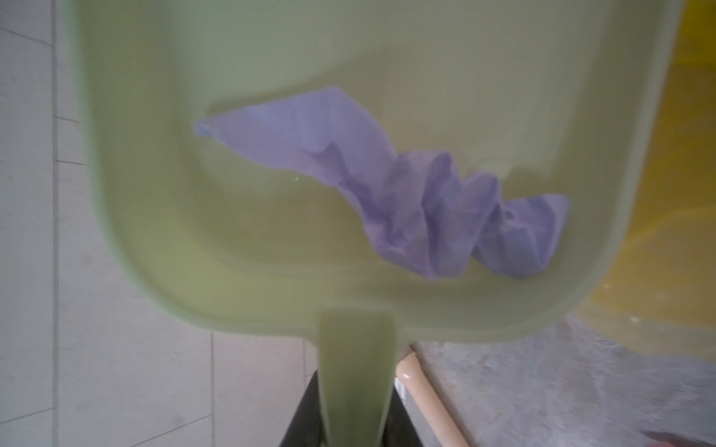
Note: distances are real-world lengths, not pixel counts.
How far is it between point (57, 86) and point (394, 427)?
37.3cm

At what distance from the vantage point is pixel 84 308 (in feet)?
0.792

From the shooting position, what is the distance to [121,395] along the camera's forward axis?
0.257m

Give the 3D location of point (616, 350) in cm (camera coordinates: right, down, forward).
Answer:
(27.9, 10.7, 25.6)

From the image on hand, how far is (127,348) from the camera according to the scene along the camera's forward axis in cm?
26.1

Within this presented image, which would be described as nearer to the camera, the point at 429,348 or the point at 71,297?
the point at 71,297

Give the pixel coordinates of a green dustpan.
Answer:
(271,194)

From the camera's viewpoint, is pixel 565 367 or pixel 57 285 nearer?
pixel 57 285

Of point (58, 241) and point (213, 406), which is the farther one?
point (213, 406)

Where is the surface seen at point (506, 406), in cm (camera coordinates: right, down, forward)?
(21.4, 20.8, 32.9)

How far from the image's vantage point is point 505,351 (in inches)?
13.01

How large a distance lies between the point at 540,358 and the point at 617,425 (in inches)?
3.03

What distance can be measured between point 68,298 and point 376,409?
318 millimetres

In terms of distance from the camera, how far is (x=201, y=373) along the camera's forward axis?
0.995 ft

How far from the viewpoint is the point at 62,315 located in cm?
23.3

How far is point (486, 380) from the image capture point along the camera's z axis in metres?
0.348

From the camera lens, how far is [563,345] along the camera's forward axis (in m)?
0.287

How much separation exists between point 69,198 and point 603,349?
0.552m
